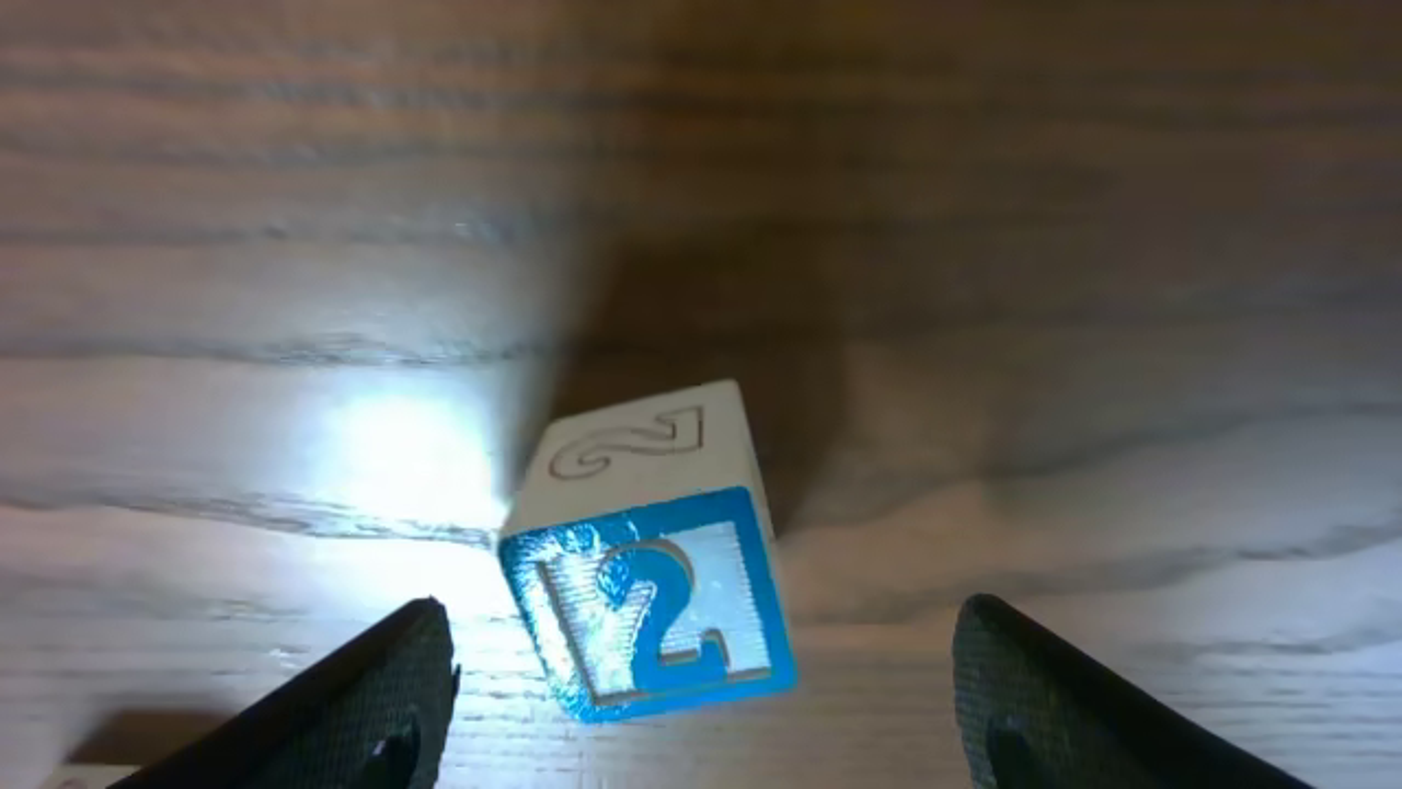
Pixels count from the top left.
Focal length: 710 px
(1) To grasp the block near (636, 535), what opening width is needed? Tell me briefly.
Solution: It's about 0.030 meters across.
